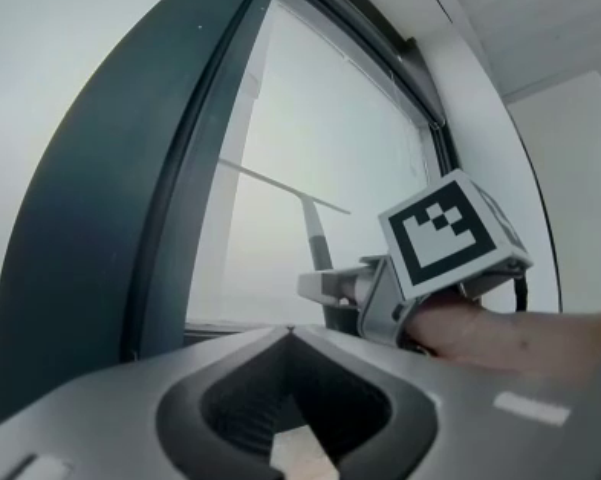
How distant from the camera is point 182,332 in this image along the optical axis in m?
0.146

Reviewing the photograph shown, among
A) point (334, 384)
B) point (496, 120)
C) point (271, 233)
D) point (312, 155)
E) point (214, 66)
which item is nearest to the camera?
point (334, 384)

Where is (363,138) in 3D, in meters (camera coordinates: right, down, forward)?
(0.156, -0.248, 0.526)

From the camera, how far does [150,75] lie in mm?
126

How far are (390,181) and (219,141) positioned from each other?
501 millimetres

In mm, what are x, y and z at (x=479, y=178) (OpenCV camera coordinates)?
(652, -214, 706)

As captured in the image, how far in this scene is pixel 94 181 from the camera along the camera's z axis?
10.1 cm

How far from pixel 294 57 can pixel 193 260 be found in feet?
1.611

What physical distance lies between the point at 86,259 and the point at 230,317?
7.08 inches

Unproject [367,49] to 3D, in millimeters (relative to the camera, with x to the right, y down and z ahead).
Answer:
(197, -538, 523)

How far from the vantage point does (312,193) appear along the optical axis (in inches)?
14.85

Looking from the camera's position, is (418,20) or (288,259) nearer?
(288,259)

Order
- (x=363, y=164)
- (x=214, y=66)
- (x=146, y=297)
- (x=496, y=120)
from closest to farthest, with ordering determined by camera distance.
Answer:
(x=146, y=297) < (x=214, y=66) < (x=363, y=164) < (x=496, y=120)

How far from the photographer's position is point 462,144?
2.529 ft

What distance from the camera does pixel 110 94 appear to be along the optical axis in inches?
4.23

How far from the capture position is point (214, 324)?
0.226m

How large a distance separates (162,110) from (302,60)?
446 mm

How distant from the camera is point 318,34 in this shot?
506mm

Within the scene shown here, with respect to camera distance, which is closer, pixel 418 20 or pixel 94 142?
pixel 94 142

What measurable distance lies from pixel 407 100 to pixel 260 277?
80.8 cm

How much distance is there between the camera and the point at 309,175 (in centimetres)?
38.0

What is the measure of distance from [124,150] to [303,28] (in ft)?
2.052

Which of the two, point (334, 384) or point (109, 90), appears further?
point (109, 90)
